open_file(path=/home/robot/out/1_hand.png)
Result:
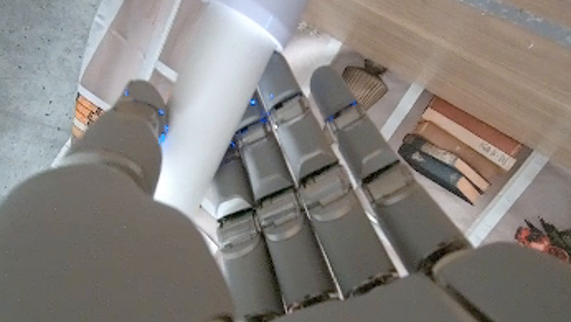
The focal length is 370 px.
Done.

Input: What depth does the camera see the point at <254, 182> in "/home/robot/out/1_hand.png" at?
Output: about 13.0 cm
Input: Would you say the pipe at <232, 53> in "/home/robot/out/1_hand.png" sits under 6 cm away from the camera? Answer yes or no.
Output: no
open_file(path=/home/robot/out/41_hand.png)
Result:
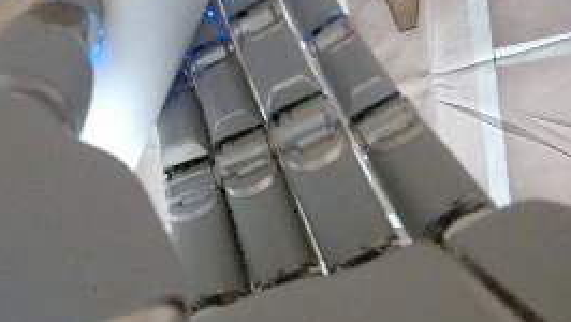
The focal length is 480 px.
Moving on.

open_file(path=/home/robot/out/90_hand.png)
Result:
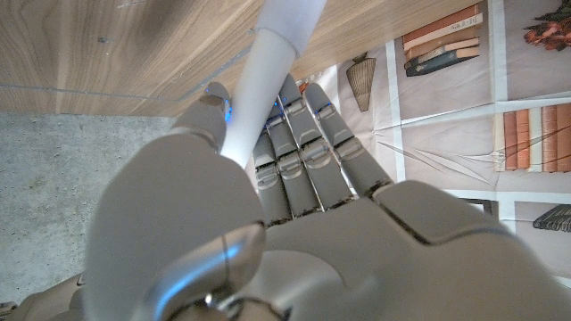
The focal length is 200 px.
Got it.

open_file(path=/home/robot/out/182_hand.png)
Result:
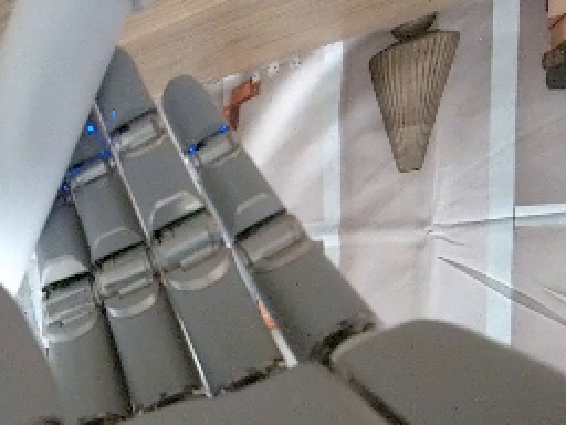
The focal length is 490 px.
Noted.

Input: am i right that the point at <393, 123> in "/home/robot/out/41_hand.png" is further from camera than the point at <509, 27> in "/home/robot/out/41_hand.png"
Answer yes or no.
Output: no
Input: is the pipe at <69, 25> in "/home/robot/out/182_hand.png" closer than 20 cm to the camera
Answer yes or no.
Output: yes
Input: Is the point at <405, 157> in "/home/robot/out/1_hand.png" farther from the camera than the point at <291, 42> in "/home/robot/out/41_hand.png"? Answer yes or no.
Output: yes
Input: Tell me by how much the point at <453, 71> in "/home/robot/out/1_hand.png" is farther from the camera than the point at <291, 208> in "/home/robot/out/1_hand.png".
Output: about 29.6 cm
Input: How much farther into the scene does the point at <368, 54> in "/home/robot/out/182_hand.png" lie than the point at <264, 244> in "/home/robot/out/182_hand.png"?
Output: about 47.6 cm
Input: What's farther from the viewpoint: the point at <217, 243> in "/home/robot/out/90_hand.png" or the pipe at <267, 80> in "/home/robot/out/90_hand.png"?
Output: the pipe at <267, 80> in "/home/robot/out/90_hand.png"
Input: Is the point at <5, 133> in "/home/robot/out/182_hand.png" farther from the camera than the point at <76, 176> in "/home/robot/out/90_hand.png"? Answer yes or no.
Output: no
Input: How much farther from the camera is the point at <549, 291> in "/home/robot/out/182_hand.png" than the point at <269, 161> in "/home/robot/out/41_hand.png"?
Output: 40.1 cm
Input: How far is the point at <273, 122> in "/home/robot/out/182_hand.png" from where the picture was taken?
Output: about 64.1 cm
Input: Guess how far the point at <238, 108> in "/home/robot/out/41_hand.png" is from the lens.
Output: about 12.6 cm
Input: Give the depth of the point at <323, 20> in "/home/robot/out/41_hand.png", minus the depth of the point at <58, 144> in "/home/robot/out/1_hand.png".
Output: -89.2 cm
